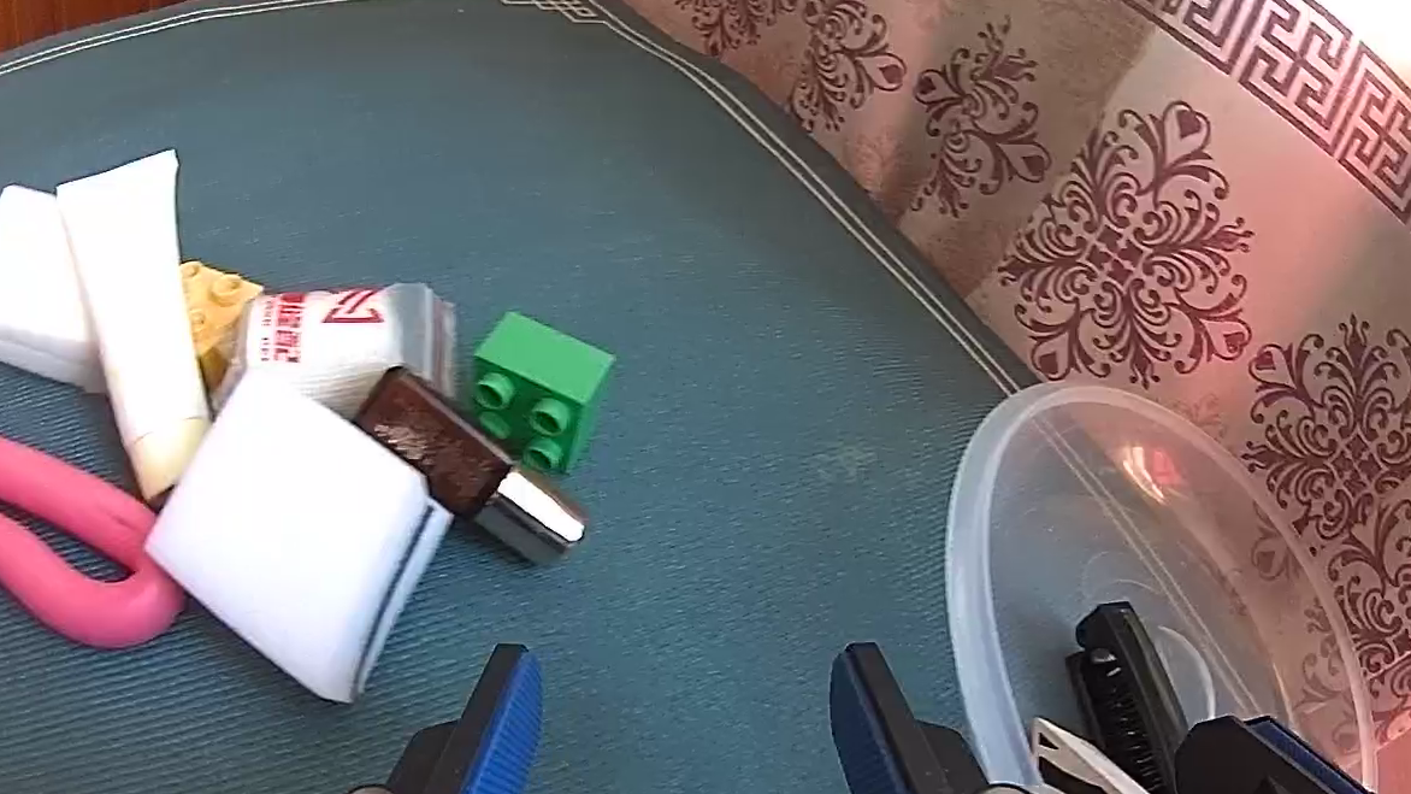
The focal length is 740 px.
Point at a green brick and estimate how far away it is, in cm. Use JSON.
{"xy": [542, 383], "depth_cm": 17.7}
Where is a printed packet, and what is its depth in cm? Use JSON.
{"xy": [332, 342], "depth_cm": 16.0}
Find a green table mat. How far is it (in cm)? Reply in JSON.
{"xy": [692, 210], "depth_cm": 29.9}
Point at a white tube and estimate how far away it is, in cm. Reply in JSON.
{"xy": [134, 317], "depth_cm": 14.7}
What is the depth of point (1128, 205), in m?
0.242
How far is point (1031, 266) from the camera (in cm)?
29.3
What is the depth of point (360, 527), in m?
0.134
